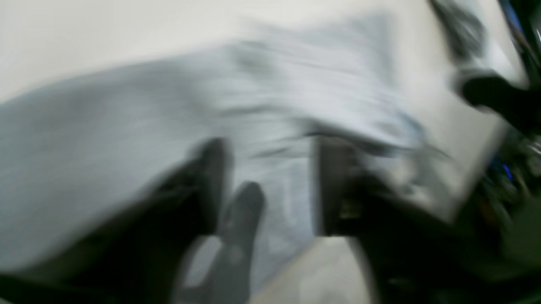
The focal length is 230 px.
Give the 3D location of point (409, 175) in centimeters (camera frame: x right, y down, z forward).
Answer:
(16.0, 2.5, 27.2)

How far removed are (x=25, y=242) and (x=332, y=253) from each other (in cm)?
20.6

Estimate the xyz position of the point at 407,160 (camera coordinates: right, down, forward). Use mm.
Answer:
(156, 7, 270)

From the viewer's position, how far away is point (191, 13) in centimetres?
16.6

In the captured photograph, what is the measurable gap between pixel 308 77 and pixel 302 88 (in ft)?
0.043

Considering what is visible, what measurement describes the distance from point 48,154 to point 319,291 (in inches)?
8.39

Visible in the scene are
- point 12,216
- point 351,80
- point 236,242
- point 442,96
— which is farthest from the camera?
point 442,96

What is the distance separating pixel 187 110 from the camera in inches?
5.97

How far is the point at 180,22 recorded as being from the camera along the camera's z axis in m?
0.162

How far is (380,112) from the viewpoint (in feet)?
0.818

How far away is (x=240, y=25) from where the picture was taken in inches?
7.12

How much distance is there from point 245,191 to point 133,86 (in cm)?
9.8

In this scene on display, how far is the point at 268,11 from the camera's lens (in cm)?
19.5

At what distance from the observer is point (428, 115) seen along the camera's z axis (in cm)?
30.8

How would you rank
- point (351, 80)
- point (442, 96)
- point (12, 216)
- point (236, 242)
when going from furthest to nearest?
point (442, 96)
point (351, 80)
point (236, 242)
point (12, 216)

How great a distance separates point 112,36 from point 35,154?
3.19 inches

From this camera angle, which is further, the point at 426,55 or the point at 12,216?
the point at 426,55

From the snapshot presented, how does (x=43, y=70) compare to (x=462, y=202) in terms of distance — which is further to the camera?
(x=462, y=202)

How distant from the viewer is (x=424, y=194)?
0.289 m

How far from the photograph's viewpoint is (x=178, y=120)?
0.148m

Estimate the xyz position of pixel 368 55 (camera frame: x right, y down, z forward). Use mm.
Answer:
(102, -109, 252)
